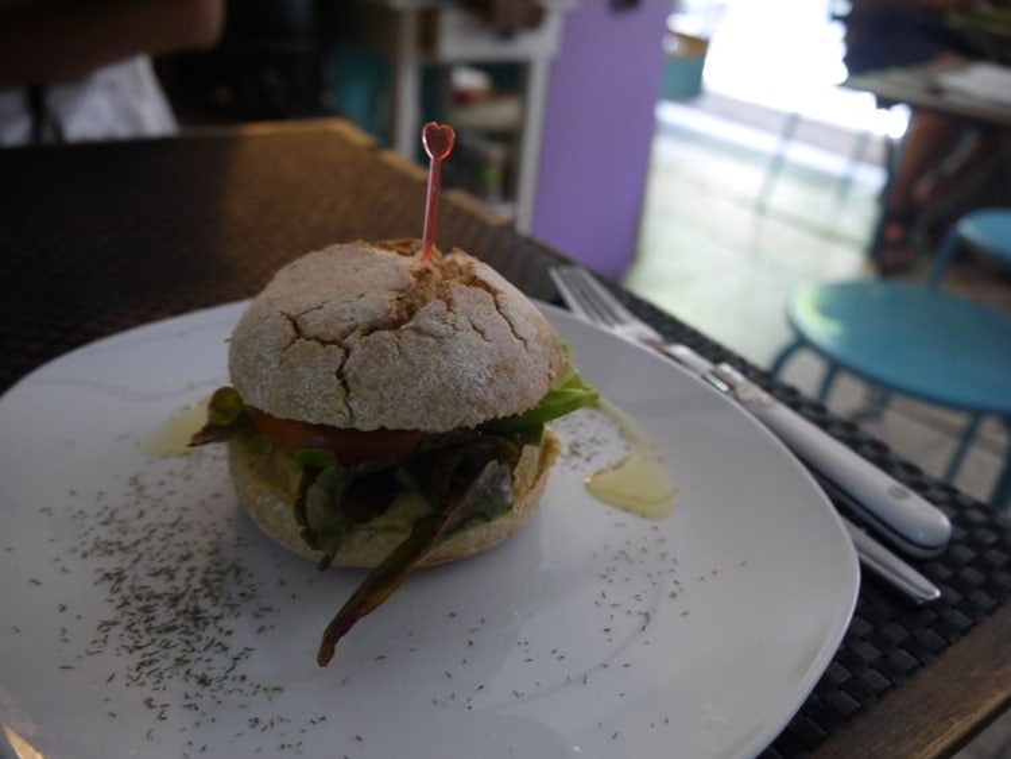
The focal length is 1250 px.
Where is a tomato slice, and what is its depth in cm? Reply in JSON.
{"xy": [336, 438], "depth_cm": 39.7}
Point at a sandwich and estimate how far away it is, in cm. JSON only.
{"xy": [390, 410], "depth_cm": 38.6}
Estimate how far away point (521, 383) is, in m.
0.405
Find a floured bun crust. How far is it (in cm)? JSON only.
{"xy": [391, 343], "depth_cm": 39.0}
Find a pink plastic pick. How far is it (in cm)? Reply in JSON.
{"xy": [436, 155], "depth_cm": 39.7}
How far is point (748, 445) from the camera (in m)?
0.449
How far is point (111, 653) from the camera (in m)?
0.353
